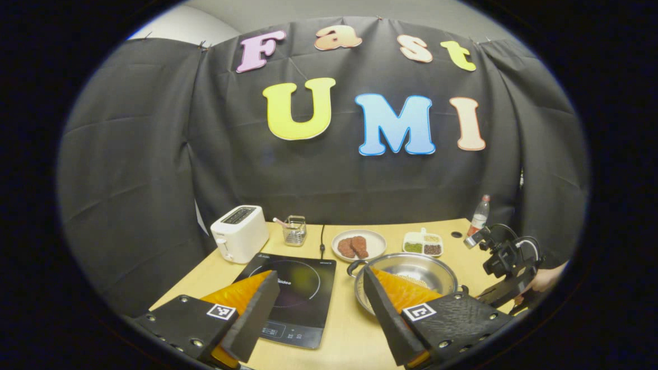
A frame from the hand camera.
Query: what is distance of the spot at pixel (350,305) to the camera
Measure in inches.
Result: Maybe 14.9 inches.
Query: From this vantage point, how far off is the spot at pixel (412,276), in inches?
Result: Around 17.0 inches.
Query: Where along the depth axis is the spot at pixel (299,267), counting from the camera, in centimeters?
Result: I'd estimate 49.3 centimeters.
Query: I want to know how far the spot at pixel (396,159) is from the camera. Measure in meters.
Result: Its depth is about 0.750 meters.
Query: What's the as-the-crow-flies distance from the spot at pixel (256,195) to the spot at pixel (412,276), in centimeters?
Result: Around 81.2 centimeters.
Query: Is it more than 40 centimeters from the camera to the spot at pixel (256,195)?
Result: yes
